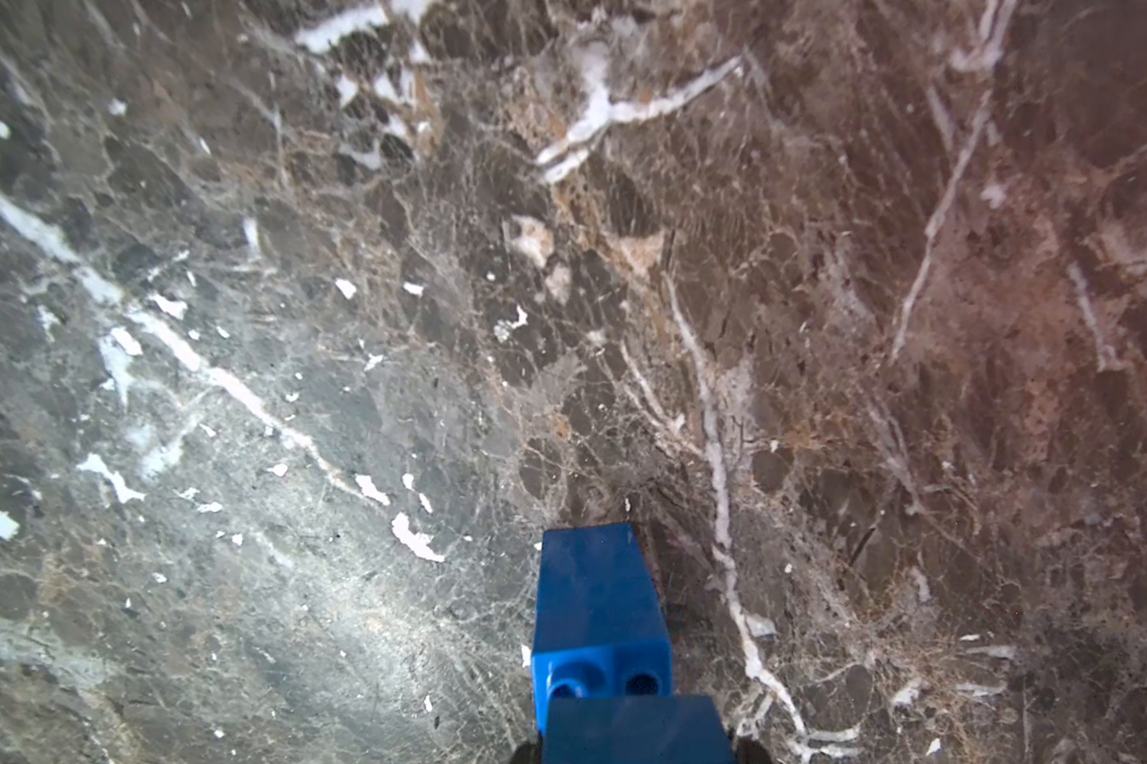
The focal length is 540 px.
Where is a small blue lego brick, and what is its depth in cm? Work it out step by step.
Position in the image: (602, 639)
Edges: (534, 631), (662, 617)
Size in pixels = √((662 - 534)² + (631 - 617)²) = 129 px
Actual size ≈ 3.2 cm
Distance from the camera = focal length · actual size / size in pixels = 540 · 3.2 / 129 = 13.4 cm
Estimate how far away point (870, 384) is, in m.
0.197
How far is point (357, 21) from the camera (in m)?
0.153
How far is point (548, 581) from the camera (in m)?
0.154
